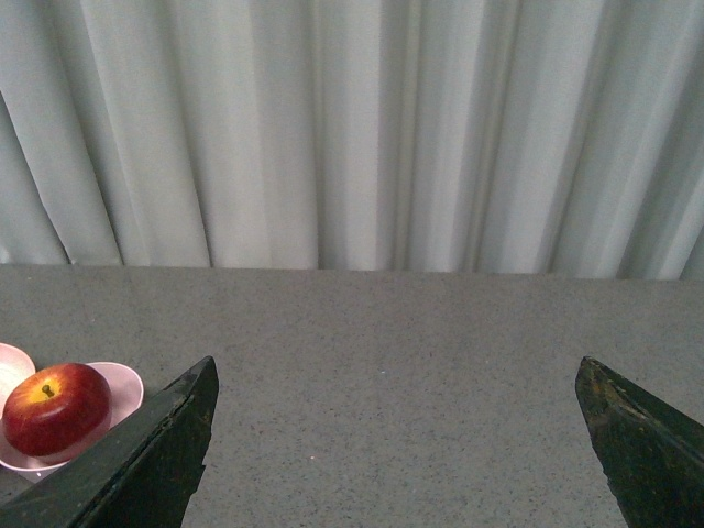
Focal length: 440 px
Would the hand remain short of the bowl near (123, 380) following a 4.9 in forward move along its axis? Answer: yes
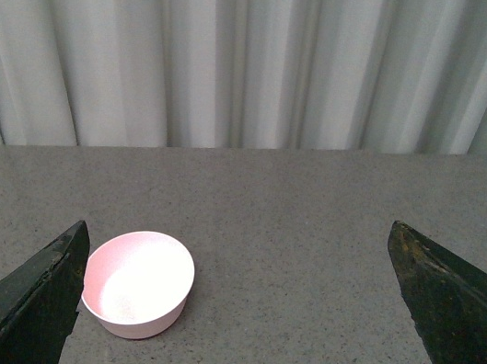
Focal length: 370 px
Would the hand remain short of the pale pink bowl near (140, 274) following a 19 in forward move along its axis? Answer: no
